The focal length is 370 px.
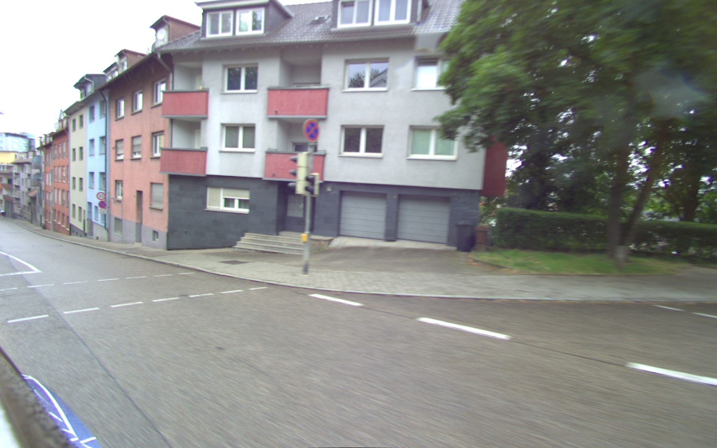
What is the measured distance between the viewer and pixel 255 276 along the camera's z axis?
10.5 m

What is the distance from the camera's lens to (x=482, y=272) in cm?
1014

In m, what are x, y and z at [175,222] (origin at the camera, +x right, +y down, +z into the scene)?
(-8.99, -0.03, 18.87)

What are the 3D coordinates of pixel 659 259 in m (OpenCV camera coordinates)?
(9.46, 1.09, 11.48)

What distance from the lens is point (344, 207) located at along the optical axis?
16.5 m

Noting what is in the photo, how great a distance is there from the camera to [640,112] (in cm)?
707

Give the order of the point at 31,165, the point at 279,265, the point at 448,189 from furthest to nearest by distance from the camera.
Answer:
the point at 31,165 > the point at 448,189 > the point at 279,265

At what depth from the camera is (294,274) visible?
1061 centimetres

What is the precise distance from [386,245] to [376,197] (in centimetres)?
224

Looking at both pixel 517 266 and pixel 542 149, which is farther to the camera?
pixel 542 149

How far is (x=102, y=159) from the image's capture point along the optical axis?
2915cm

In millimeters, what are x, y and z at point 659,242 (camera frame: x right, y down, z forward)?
(10096, 645, 12262)

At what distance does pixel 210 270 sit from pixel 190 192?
26.2ft

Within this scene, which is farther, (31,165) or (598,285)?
(31,165)

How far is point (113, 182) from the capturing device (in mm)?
27399

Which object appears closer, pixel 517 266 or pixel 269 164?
pixel 517 266

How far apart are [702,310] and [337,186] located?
12041mm

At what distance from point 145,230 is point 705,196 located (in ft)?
105

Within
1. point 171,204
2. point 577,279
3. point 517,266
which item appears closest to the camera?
point 577,279

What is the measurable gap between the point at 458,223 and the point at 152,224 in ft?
55.5

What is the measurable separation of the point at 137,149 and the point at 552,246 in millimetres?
23554

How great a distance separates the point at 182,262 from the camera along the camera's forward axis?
45.9 ft

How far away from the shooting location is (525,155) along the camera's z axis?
73.2 ft
